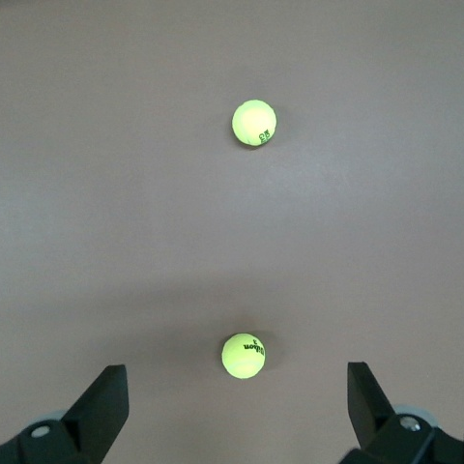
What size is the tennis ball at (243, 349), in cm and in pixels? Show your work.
Physical size ≈ 6.5 cm
Edges: (243, 333), (243, 378)
Size in pixels = 378 - 333 = 45 px
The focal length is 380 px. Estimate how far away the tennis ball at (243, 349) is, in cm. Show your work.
Distance from the camera = focal length * physical size / size in pixels = 380 * 6.5 / 45 = 54.9 cm
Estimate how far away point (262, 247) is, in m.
0.614
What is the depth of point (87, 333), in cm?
61.4
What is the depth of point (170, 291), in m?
0.614
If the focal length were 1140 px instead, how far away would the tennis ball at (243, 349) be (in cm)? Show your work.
Distance from the camera = focal length * physical size / size in pixels = 1140 * 6.5 / 45 = 164.7 cm
